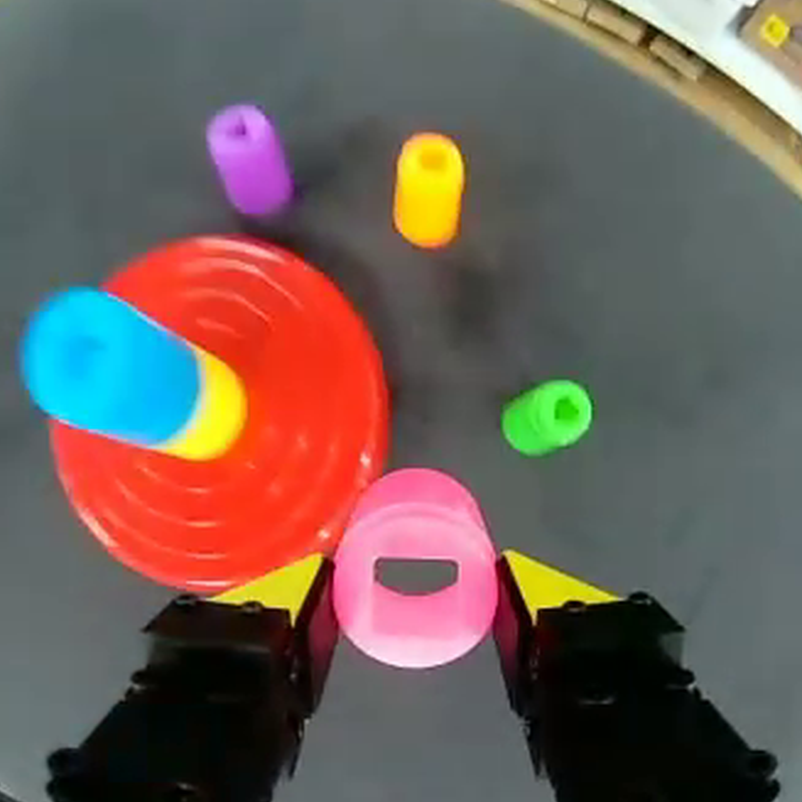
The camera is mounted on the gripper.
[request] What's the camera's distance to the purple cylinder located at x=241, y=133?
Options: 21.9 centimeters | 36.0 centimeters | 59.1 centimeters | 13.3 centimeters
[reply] 21.9 centimeters
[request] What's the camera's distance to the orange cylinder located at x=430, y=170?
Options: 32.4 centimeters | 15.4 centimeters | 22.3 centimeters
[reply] 22.3 centimeters
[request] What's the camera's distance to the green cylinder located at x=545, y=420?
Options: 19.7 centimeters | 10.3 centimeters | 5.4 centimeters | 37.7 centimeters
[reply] 19.7 centimeters
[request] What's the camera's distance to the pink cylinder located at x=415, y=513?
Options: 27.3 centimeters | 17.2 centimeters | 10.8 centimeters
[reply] 10.8 centimeters
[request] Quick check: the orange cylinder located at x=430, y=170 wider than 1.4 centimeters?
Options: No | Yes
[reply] Yes
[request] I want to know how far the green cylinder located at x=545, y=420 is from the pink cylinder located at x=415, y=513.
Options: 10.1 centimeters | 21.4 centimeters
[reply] 10.1 centimeters
